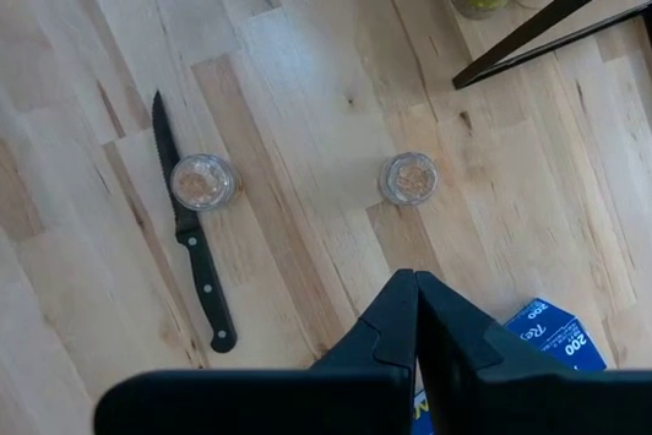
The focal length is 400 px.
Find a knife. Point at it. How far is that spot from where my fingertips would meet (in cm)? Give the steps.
Where the fingertips would meet: pixel (415, 285), depth ~ 10.9 cm
Knife: pixel (191, 239), depth ~ 31.6 cm
Forward = object depth - fingertip depth = 31.6 - 10.9 = 20.7 cm
Right of the fingertips ~ -15.9 cm
Down from the fingertips ~ -0.1 cm
Total distance = sqrt(forward**2 + right**2 + down**2) = sqrt(20.7**2 + (-15.9)**2 + (-0.1)**2) = 26.1 cm
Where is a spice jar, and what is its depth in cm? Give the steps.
Location: (205, 180)
Edges: (205, 155), (205, 210)
Size in the image = 210 - 155 = 55 px
True size ~ 3.7 cm
Distance = focal length * true size / size in the image = 400 * 3.7 / 55 = 26.9 cm
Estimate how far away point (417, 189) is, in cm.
29.1
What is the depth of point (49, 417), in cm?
31.3
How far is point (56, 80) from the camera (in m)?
0.30
